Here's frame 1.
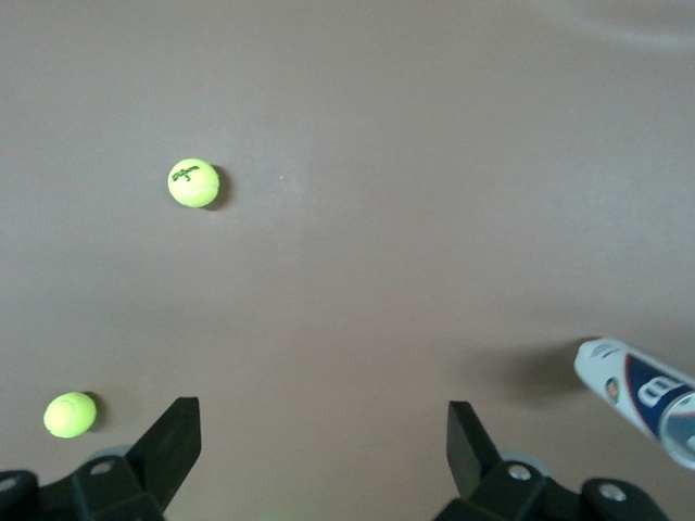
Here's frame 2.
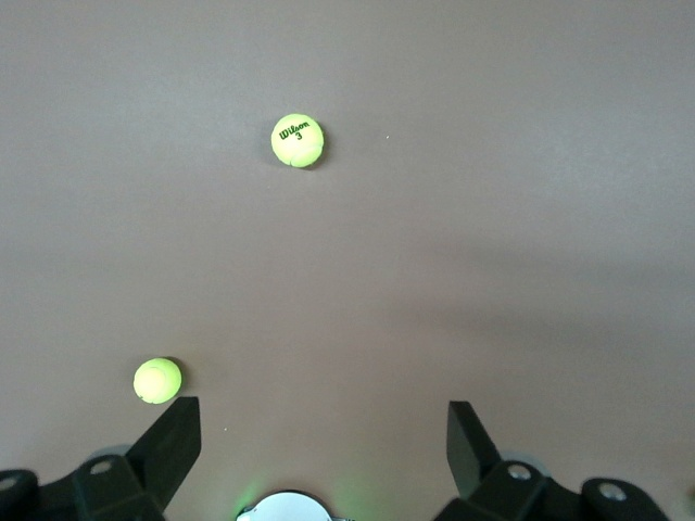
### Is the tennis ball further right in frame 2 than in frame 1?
yes

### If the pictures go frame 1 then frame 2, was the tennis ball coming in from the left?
yes

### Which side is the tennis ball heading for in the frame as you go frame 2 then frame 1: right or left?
left

